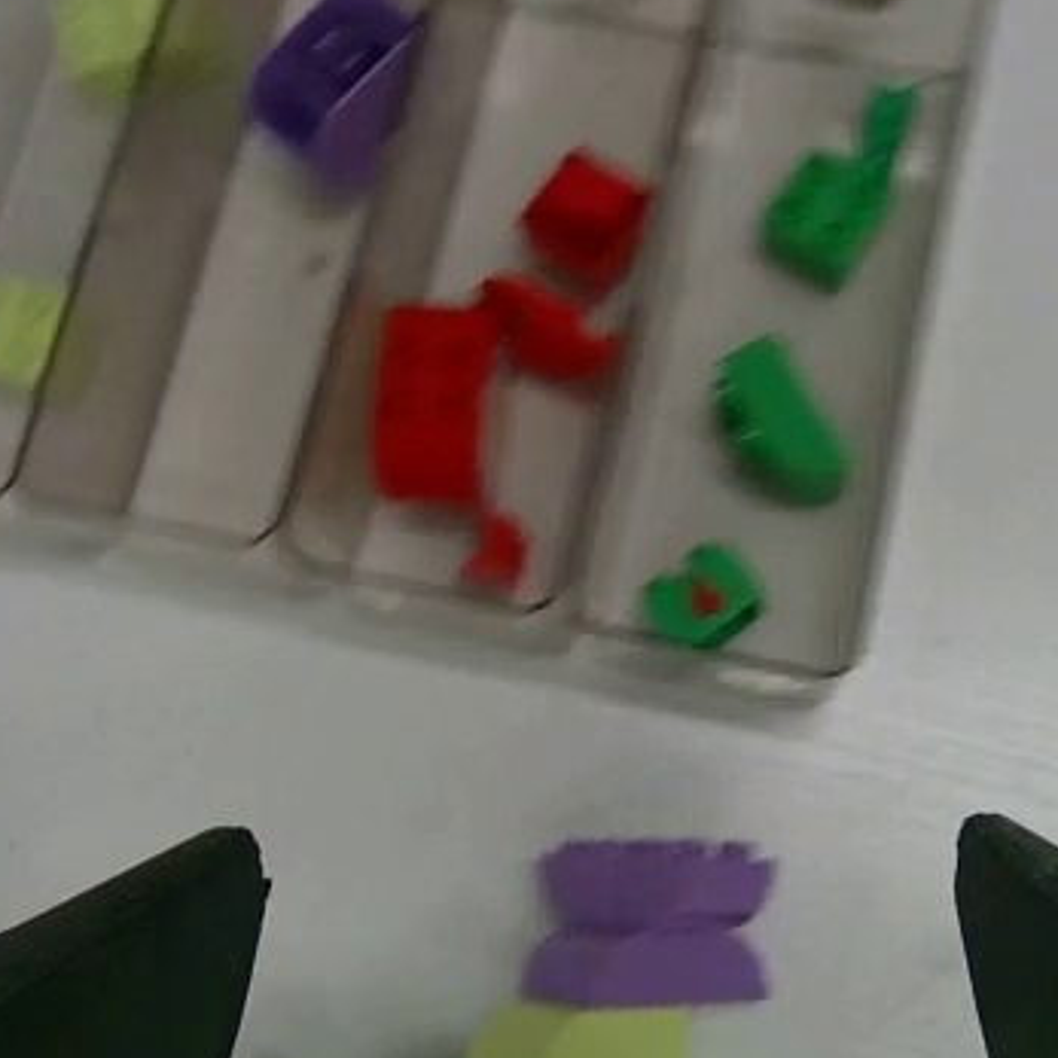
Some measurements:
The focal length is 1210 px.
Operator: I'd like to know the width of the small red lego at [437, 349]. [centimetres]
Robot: ~3.2 centimetres.
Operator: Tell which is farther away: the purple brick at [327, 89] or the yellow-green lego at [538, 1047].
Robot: The purple brick.
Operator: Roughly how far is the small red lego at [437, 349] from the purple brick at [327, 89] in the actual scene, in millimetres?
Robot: ~93 millimetres.
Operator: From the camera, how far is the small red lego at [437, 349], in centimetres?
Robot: ~35.2 centimetres.
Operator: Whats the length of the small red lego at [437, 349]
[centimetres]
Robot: ~5.8 centimetres.
